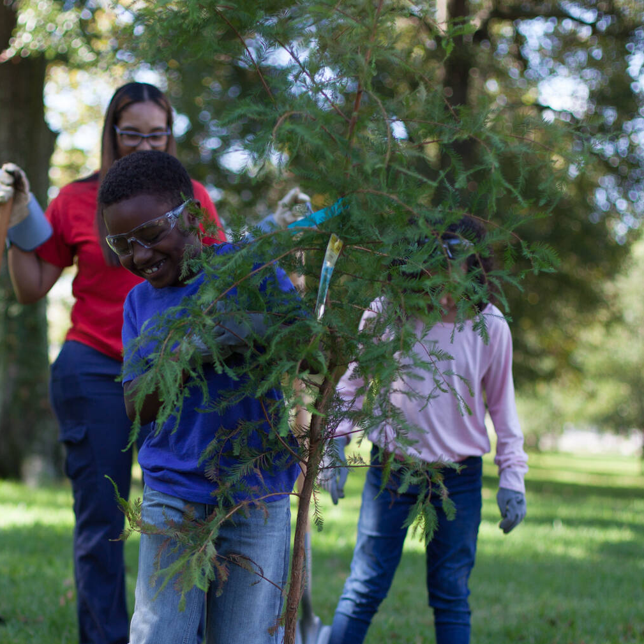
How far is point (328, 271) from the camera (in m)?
2.354
